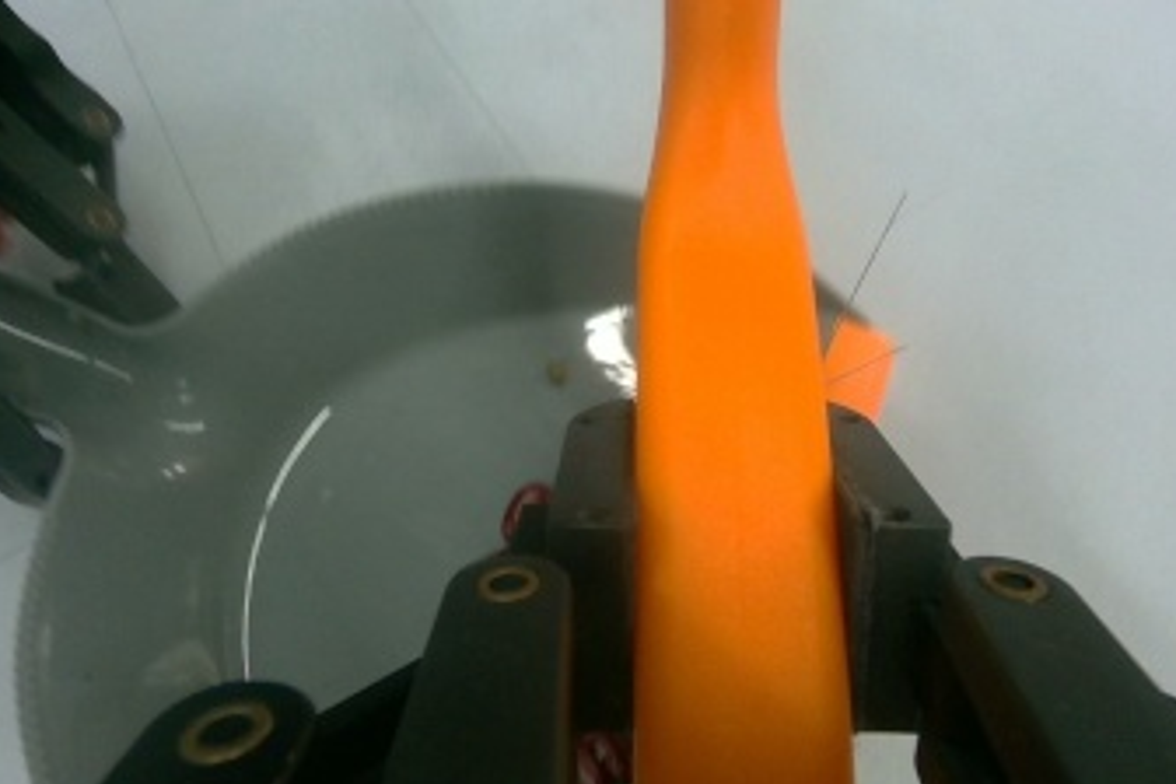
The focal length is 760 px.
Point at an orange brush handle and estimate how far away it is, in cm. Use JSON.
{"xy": [743, 666], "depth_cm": 7.7}
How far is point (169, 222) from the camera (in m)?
0.23
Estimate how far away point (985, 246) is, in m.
0.20
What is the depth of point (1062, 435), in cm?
17.8
